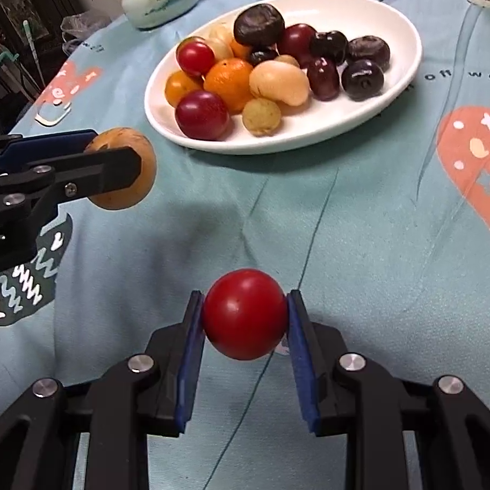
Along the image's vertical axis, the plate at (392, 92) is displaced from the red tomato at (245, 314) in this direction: up.
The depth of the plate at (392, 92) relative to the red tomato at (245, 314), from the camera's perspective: farther.
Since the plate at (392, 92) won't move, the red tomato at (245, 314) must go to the right in the image to meet it.
